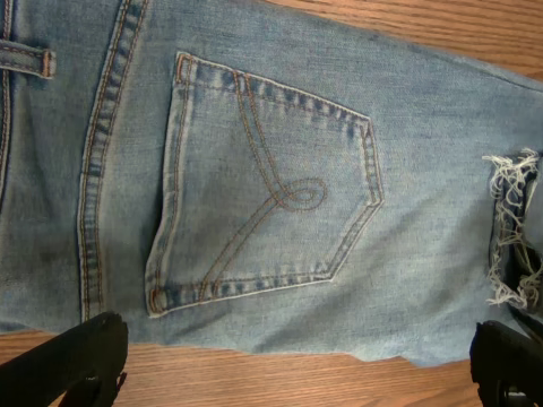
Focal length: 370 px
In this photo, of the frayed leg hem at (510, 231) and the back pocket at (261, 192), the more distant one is the frayed leg hem.
